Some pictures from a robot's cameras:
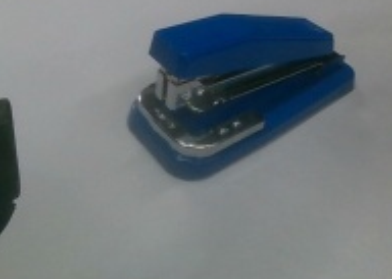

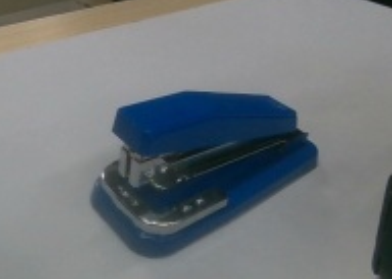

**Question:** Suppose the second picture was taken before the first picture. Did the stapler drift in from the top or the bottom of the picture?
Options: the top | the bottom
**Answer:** the bottom

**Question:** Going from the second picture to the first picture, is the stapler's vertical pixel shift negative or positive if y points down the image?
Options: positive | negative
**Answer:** negative

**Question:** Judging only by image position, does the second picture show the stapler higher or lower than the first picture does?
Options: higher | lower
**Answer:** lower

